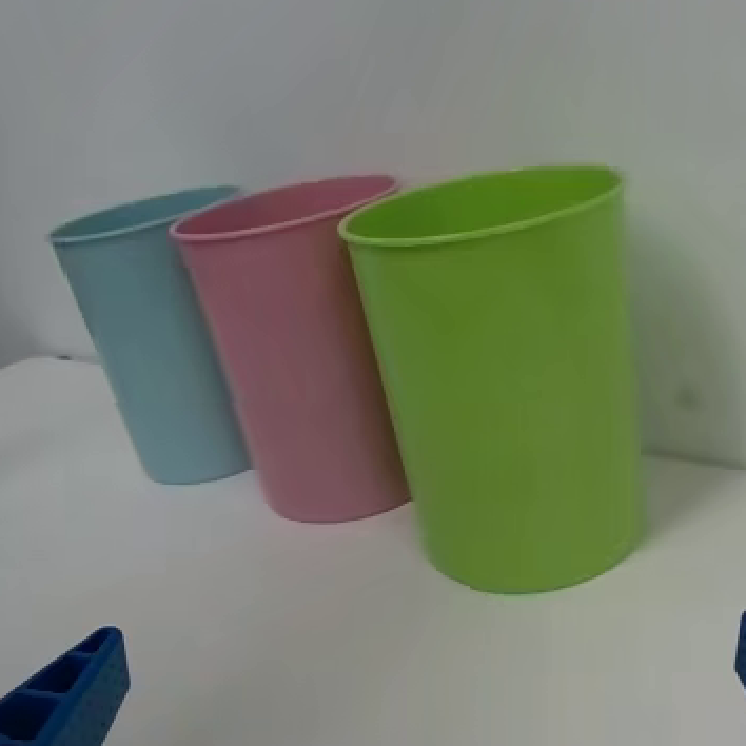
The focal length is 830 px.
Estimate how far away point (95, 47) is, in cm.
79.1
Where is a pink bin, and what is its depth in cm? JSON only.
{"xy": [279, 298], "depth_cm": 53.3}
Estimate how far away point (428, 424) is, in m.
0.47
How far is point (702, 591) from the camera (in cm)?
47.1
